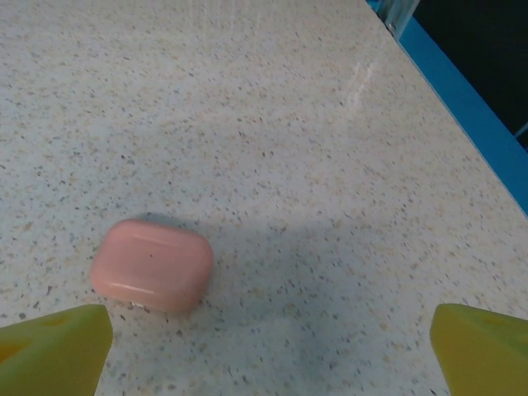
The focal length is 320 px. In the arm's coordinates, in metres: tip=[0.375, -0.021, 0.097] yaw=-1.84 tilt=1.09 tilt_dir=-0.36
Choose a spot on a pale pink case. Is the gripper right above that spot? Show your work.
Pale pink case: pixel (149, 264)
Spot straight below the gripper: (240, 368)
Offset right in the picture ≈ -0.049 m
Offset up in the picture ≈ 0.042 m
Picture right, in the arm's axes = (cos(yaw), sin(yaw)) = (cos(-1.84), sin(-1.84)) = (-0.266, -0.964)
Picture up, in the arm's axes = (-sin(yaw), cos(yaw)) = (0.964, -0.266)
Move = offset right × picture right + offset up × picture up = -0.049 × (-0.266, -0.964) + 0.042 × (0.964, -0.266) = (0.054, 0.036) m
Target = tip + move = (0.375, -0.021) + (0.054, 0.036) = (0.429, 0.015) m
Distance to move = √(0.054² + 0.036²) = 0.065 m
Lined up (within 0.02 m)? 0.065 ≥ 0.02, so no
